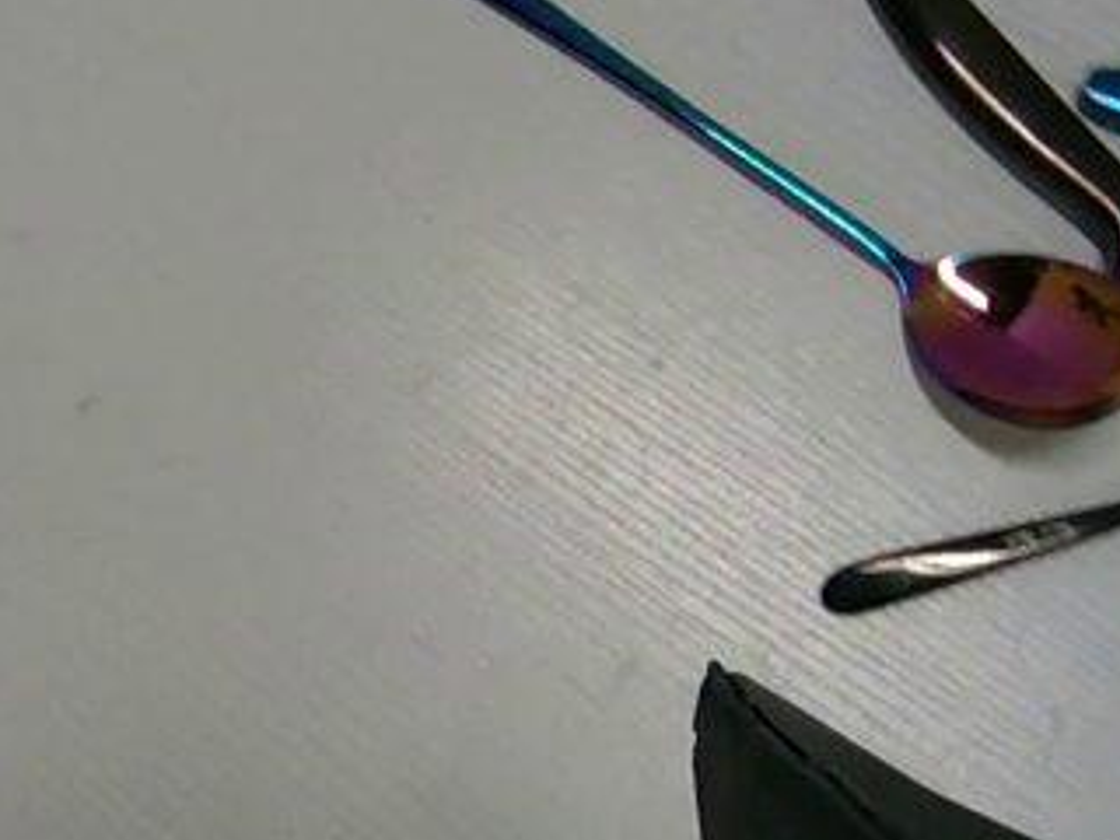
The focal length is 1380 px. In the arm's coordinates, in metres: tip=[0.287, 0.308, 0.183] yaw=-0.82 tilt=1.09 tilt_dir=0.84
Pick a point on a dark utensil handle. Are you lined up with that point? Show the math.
Dark utensil handle: pixel (960, 57)
Going straight down, the gripper lands at: (478, 769)
Gap right in the picture ≈ 0.113 m
Gap up in the picture ≈ 0.160 m
Picture right, in the arm's axes = (cos(yaw), sin(yaw)) = (cos(-0.82), sin(-0.82)) = (0.682, -0.731)
Picture up, in the arm's axes = (-sin(yaw), cos(yaw)) = (0.731, 0.682)
Move = gap right × picture right + gap up × picture up = 0.113 × (0.682, -0.731) + 0.160 × (0.731, 0.682) = (0.194, 0.027) m
Goal = tip + move = (0.287, 0.308) + (0.194, 0.027) = (0.481, 0.335) m
Distance to move = √(0.194² + 0.027²) = 0.196 m
Lined up (within 0.02 m)? 0.196 ≥ 0.02, so no
